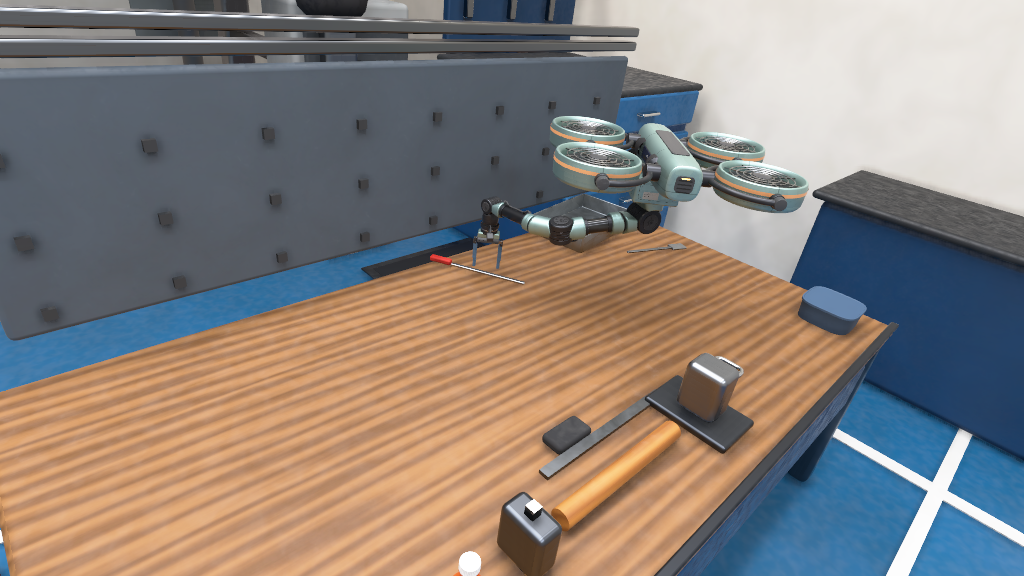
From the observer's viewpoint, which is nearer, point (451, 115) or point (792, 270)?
point (451, 115)

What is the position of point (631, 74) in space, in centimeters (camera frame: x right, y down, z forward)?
(89.2, -159.3, 415.1)

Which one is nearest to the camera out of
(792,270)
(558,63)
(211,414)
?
(211,414)

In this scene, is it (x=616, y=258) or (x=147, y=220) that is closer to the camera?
(x=147, y=220)

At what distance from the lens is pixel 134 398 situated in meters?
1.42

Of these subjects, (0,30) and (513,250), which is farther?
(0,30)

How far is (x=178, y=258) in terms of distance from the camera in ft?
5.19

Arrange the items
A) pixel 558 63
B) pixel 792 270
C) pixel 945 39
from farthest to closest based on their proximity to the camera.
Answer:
pixel 792 270, pixel 945 39, pixel 558 63

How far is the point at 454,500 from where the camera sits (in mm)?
1260

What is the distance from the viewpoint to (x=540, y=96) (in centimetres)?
229.5

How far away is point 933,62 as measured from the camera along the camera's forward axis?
10.608 ft

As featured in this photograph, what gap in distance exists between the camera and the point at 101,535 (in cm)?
109.9

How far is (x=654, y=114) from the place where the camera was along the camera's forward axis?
146.03 inches

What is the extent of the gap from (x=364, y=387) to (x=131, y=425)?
21.71 inches

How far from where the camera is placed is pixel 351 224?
1933 millimetres

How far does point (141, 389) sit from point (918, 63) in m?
4.15

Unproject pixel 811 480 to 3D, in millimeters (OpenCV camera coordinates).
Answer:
(1390, 893, 2582)

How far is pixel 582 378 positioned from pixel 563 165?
2.093 feet

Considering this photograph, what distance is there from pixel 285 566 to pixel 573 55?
4542 mm

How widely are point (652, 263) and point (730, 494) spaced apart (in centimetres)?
124.9

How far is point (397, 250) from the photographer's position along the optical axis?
13.492 ft

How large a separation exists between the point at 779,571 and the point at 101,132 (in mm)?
2629

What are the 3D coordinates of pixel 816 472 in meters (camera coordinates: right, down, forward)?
(1.439, 0.872, 2.629)
